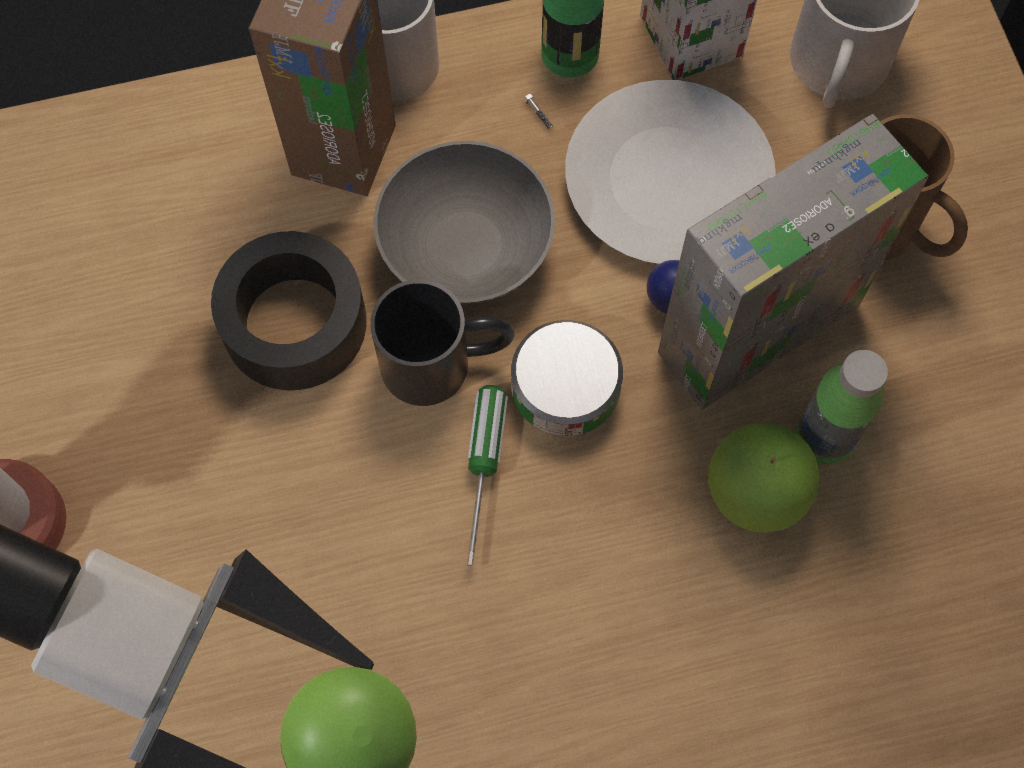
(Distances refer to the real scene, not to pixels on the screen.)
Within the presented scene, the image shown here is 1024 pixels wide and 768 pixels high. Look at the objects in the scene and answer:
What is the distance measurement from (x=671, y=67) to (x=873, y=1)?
0.178 m

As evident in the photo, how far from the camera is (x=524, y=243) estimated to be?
3.796 ft

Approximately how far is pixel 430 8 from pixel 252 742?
57.2 centimetres

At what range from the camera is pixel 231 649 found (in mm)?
1052

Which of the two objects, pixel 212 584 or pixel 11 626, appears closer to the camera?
pixel 11 626

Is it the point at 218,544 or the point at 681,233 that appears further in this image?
the point at 681,233

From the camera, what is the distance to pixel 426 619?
1.060m

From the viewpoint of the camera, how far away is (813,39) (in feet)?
3.838

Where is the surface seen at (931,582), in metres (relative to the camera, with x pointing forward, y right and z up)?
(1.069, 0.309, -0.146)

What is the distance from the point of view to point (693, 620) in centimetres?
105.9

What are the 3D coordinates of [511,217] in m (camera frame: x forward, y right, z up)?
(1.169, 0.000, 0.134)

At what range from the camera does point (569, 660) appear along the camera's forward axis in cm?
104.9

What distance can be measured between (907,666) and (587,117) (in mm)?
499

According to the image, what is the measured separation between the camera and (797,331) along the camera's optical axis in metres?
1.092

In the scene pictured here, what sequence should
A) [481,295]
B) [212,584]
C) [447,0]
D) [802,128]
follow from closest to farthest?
[212,584], [481,295], [802,128], [447,0]

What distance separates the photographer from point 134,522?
1087 mm

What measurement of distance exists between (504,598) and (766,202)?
13.62 inches

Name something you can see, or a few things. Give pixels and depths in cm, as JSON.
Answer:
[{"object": "bottle", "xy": [844, 406], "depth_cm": 100.4}, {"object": "bolt", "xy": [538, 111], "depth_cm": 120.8}]
